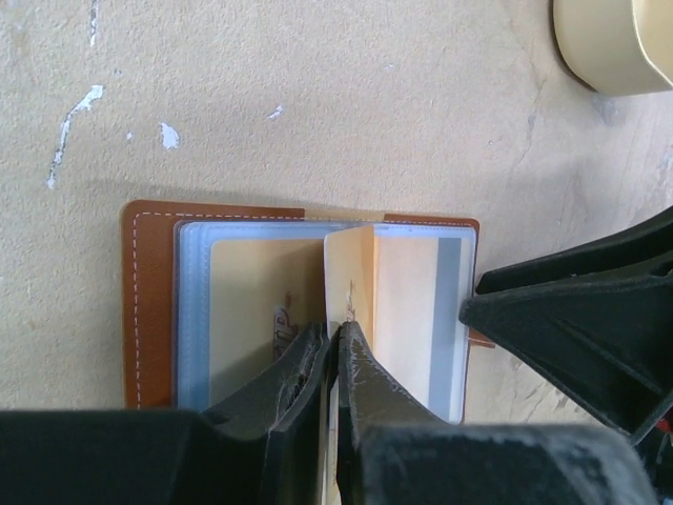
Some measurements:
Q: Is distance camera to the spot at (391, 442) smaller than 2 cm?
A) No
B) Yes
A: A
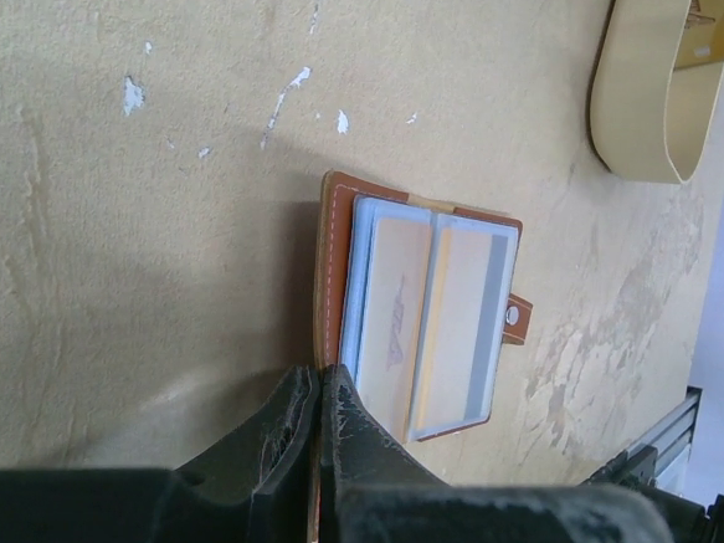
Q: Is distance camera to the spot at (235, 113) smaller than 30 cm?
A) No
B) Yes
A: B
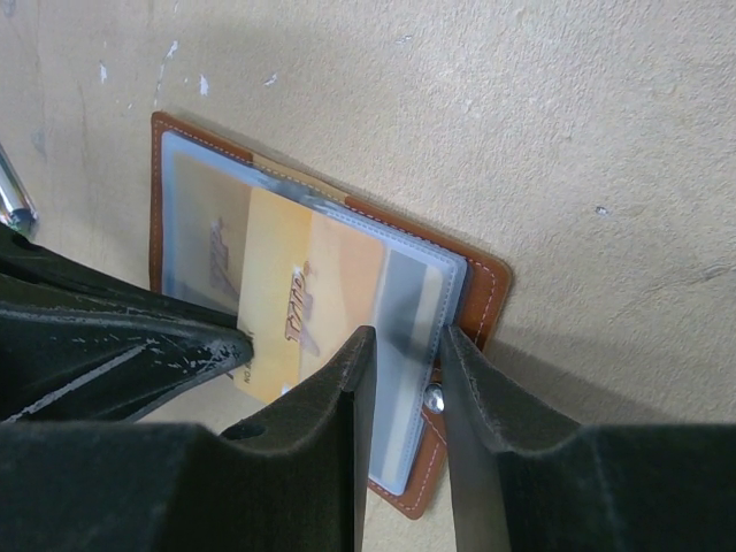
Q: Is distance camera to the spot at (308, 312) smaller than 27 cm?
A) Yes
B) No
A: A
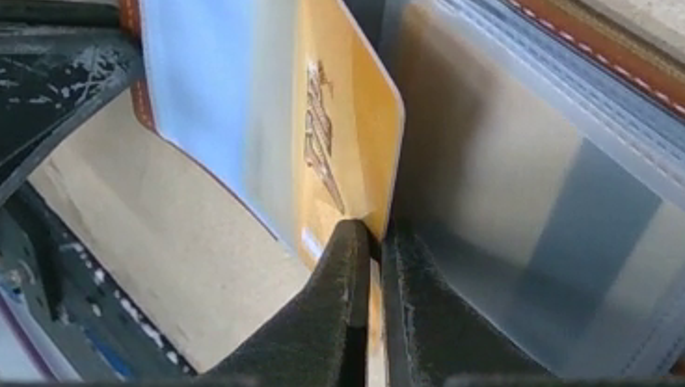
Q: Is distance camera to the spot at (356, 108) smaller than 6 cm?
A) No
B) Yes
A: A
